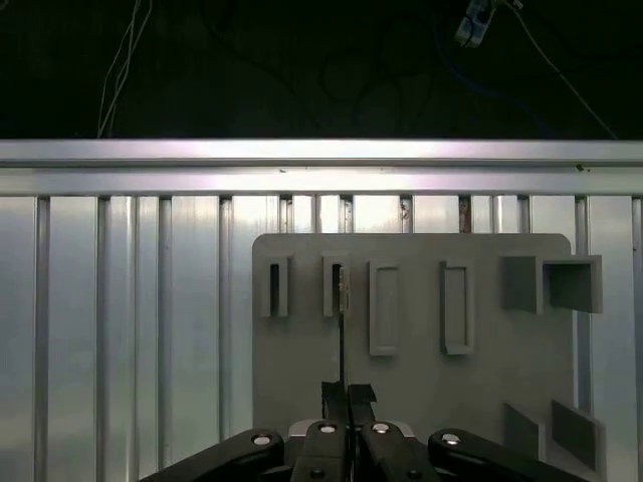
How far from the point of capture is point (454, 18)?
111.1 centimetres

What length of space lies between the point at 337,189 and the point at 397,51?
1004 millimetres

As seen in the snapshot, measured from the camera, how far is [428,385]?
0.25 m

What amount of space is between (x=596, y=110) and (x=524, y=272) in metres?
1.18

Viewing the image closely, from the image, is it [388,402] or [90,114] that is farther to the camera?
[90,114]

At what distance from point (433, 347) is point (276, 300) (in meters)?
0.10

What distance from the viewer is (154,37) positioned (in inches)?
43.22

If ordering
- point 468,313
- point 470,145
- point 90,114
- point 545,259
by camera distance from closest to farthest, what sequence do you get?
point 545,259
point 468,313
point 470,145
point 90,114

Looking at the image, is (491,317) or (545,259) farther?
(491,317)

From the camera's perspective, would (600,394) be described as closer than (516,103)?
Yes

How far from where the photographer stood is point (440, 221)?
0.26m

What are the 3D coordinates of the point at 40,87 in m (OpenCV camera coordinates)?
(-0.774, -0.441, 1.090)

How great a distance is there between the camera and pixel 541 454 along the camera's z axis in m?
0.21

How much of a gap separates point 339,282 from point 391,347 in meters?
0.05

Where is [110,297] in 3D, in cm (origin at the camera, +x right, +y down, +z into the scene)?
(-13.7, 3.3, 25.9)

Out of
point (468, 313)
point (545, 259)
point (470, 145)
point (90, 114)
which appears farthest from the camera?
point (90, 114)

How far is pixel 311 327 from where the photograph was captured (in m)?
0.25

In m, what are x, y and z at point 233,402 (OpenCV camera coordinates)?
(-0.056, 0.101, 0.258)

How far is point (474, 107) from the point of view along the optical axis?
3.636ft

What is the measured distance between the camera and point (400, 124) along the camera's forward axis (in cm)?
110.1

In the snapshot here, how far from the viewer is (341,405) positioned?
13.7 cm

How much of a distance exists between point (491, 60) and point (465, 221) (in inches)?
41.77

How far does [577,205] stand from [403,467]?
0.25m
